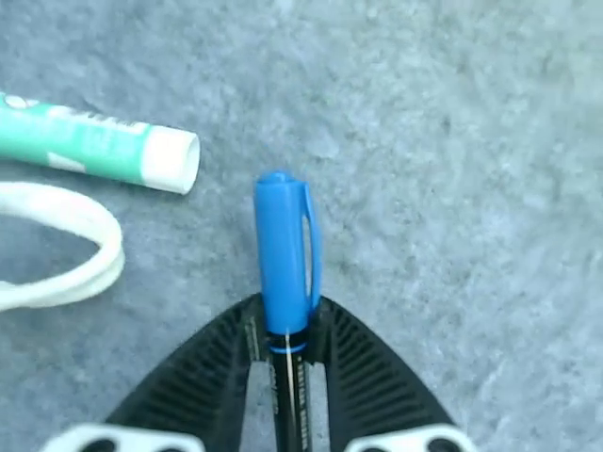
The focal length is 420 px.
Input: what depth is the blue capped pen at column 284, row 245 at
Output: 115 mm.
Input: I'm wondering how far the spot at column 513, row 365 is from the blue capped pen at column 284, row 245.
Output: 114 mm.
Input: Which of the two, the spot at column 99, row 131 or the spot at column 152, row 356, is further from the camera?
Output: The spot at column 152, row 356.
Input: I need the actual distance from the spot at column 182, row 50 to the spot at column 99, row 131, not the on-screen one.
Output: 41 mm.
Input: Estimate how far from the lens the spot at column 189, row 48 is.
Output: 151 mm.
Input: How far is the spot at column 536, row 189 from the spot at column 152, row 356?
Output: 160 mm.
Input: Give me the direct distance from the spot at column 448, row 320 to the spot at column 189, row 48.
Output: 140 mm.
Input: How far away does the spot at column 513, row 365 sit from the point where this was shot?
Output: 169 mm.
